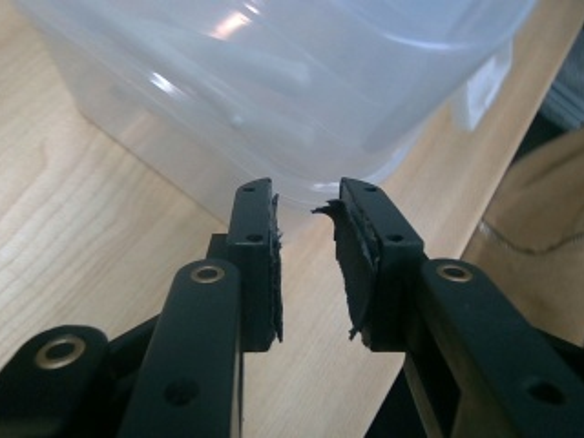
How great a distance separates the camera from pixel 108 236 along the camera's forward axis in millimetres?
227

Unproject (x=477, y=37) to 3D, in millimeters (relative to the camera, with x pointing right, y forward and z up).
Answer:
(94, 203, 92)

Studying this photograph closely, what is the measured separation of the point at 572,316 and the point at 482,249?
92mm

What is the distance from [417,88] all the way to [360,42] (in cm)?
12.6

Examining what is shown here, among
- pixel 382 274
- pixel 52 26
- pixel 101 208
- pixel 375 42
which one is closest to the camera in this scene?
pixel 382 274

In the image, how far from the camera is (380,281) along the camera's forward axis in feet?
0.269

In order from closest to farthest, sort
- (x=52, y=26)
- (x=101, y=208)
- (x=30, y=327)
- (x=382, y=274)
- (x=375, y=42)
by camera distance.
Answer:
(x=382, y=274) < (x=52, y=26) < (x=30, y=327) < (x=101, y=208) < (x=375, y=42)

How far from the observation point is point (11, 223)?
21.7 centimetres

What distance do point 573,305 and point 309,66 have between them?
226 mm

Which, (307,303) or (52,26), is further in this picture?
(307,303)

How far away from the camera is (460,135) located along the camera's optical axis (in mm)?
306

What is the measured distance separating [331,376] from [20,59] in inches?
10.87

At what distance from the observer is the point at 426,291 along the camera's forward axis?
7.3 centimetres

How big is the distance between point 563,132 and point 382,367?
1.032 ft

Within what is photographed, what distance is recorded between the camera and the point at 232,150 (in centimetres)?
15.5

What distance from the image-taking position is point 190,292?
70 millimetres

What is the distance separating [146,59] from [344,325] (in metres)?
0.182

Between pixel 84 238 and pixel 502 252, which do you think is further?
pixel 502 252

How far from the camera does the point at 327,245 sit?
25.7 centimetres

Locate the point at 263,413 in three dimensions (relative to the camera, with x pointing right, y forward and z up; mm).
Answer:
(-16, 220, -109)

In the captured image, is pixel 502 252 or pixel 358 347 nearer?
pixel 358 347

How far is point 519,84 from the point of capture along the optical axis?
0.335 m

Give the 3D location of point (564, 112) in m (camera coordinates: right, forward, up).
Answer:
(0.827, 1.224, 0.324)
